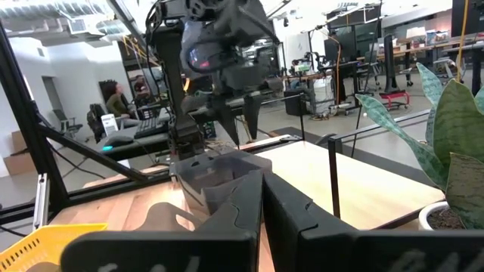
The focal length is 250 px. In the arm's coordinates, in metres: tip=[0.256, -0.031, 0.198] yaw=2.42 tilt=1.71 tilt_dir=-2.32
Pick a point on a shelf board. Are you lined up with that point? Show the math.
Shelf board: pixel (363, 188)
Spot straight below the gripper: below the image
Offset right in the image ~ 0.177 m
Offset up in the image ~ 0.291 m
Image right, in the arm's axes = (cos(yaw), sin(yaw)) = (cos(2.42), sin(2.42)) = (-0.751, 0.661)
Image up, in the arm's axes = (-sin(yaw), cos(yaw)) = (-0.661, -0.751)
Move = offset right * image right + offset up * image up = 0.177 * (-0.751, 0.661) + 0.291 * (-0.661, -0.751) = (-0.325, -0.102) m
Target = tip + move = (0.256, -0.031) + (-0.325, -0.102) = (-0.069, -0.133) m
Distance to move = sqrt((-0.325)**2 + (-0.102)**2) = 0.341 m
Lined up (within 0.02 m)? 0.341 >= 0.02, so no
